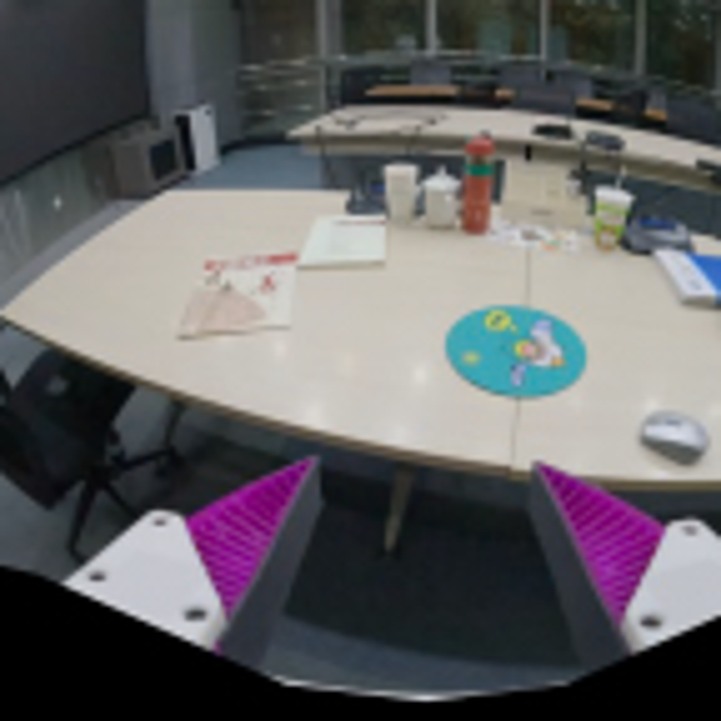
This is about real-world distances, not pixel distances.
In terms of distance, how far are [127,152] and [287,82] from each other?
7.908ft

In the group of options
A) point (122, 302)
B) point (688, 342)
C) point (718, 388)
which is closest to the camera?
point (718, 388)

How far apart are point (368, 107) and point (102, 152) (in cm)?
307.2

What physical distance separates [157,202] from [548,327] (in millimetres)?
1373

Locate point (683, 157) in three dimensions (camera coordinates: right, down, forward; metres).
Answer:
(1.593, -0.982, 1.569)

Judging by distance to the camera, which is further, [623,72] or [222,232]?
[623,72]

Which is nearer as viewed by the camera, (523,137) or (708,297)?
(708,297)

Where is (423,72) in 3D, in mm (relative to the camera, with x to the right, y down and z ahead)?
(592, -3114, 3998)

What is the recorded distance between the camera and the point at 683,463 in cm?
43.7

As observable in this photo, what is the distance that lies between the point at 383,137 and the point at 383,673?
7.199ft

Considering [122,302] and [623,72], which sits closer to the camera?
[122,302]

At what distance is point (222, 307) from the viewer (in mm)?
804

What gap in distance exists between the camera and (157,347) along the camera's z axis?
0.730 m

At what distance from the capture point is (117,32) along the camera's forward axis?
2944 mm

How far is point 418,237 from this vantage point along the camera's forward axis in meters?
0.973

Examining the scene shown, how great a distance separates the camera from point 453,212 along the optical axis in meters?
0.963

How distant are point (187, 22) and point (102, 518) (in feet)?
16.086

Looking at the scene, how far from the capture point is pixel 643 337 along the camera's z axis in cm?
63.3

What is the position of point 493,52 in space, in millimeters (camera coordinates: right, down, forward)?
(1492, -3685, 4143)

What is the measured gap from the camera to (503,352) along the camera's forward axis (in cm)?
64.3

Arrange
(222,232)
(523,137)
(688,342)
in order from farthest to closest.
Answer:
(523,137) → (222,232) → (688,342)

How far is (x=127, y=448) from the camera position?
1533 millimetres

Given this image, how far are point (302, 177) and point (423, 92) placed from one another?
1333 millimetres
